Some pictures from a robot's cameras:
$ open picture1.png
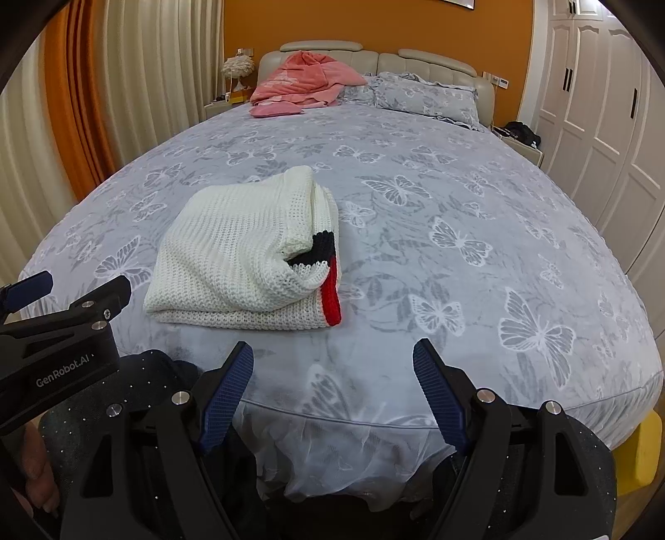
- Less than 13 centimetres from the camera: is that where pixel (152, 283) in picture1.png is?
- no
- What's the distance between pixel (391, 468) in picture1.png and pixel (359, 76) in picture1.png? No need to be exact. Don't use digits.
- one hundred eighty-one centimetres
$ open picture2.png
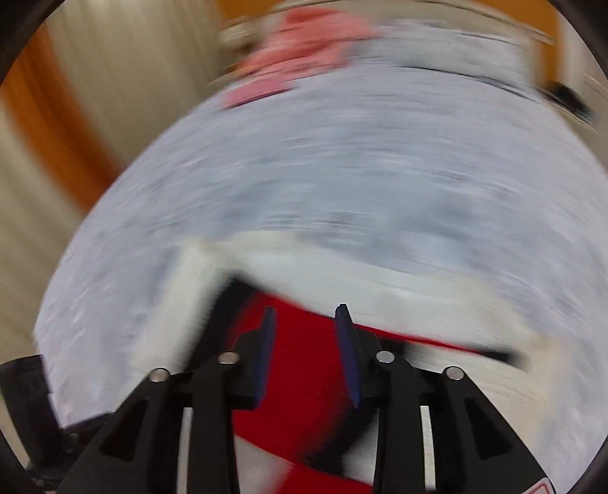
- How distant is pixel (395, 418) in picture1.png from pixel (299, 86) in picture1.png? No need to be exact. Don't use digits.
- one hundred sixty-three centimetres
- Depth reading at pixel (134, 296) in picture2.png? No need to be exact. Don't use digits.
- thirty centimetres
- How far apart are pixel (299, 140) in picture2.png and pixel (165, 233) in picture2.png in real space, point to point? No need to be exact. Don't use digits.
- thirty-one centimetres
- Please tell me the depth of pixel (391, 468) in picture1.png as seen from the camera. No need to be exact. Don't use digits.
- eighteen centimetres
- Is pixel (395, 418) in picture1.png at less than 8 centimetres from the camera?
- no
